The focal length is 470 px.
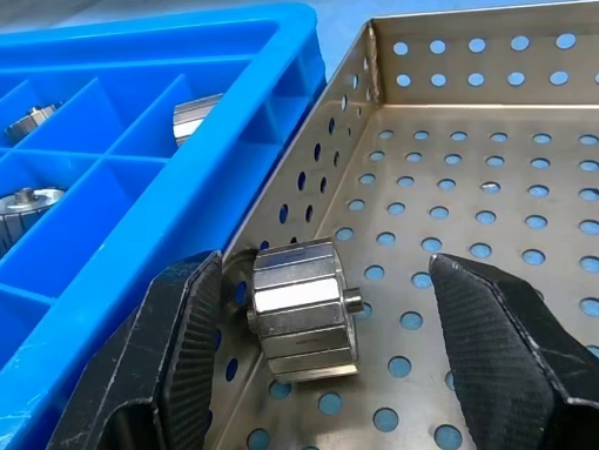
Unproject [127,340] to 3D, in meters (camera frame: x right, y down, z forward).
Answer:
(-0.027, 0.018, 0.072)

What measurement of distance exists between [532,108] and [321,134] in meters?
0.096

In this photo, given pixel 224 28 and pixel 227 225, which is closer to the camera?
pixel 227 225

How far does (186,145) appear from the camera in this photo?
11.8cm

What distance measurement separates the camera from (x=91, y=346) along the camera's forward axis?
77mm

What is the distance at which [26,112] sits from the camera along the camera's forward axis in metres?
0.228

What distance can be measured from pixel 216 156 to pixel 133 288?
4.1 cm

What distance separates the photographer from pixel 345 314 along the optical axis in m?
0.110

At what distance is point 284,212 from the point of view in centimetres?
14.1

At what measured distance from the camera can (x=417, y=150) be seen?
0.189m

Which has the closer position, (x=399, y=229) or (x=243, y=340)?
(x=243, y=340)

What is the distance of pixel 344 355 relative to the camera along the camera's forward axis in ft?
0.371

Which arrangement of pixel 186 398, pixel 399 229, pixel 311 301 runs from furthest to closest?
1. pixel 399 229
2. pixel 311 301
3. pixel 186 398

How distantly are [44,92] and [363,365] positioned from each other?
0.212m

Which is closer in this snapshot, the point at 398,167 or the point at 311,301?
the point at 311,301

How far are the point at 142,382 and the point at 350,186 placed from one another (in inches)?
5.13

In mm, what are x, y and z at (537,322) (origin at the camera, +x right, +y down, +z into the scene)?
(36, 15, 72)

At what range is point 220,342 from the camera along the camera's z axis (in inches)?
4.51

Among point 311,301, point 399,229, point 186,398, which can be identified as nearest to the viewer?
point 186,398

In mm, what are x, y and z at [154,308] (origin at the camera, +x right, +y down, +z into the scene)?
(-25, 15, 79)

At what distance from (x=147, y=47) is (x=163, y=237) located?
13.8 cm

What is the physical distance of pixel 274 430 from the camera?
11.9 centimetres

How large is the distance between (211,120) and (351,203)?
7.0 cm
